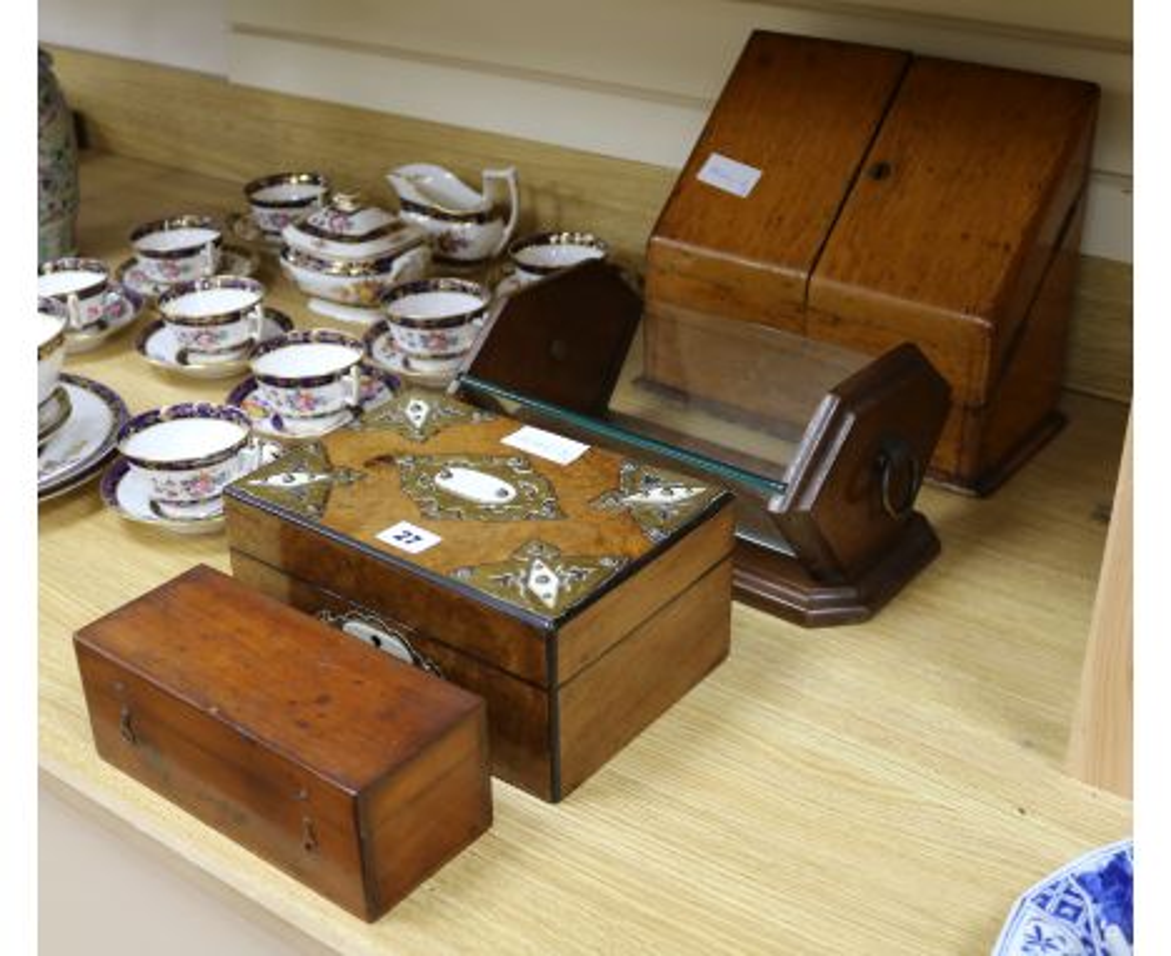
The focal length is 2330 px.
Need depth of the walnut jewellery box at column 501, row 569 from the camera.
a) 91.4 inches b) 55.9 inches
b) 55.9 inches

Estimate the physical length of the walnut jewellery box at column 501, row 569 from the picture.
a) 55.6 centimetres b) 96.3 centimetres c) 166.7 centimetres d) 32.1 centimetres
d) 32.1 centimetres

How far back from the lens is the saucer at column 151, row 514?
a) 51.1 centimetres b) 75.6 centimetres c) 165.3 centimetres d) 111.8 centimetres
c) 165.3 centimetres

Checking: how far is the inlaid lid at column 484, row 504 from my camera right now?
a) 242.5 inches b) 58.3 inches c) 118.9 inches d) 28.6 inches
b) 58.3 inches

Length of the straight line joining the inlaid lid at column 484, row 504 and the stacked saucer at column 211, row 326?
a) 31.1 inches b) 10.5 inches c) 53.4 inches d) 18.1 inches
d) 18.1 inches

